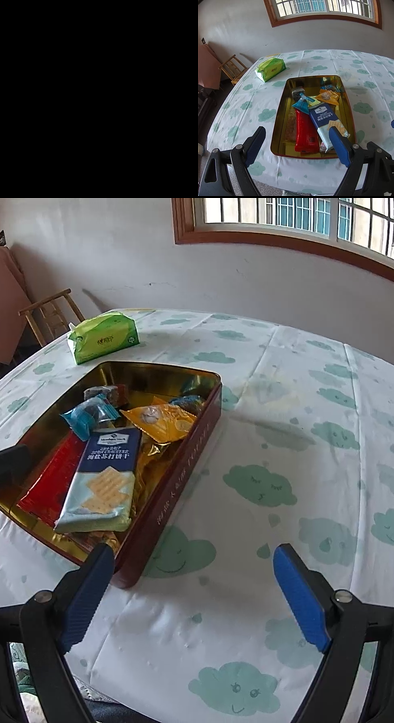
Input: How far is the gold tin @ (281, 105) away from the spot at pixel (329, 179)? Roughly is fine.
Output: 22 cm
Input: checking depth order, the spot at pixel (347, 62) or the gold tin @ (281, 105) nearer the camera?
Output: the gold tin @ (281, 105)
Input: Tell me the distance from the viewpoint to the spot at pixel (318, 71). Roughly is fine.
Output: 39 cm
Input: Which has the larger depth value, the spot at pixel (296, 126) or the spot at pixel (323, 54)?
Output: the spot at pixel (323, 54)
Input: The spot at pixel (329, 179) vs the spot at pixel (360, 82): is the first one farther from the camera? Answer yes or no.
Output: no
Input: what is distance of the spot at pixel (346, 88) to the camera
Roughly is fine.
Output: 29 cm
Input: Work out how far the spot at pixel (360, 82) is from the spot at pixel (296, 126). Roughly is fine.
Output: 29 cm
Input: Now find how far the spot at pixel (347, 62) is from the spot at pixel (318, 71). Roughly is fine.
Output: 18 cm
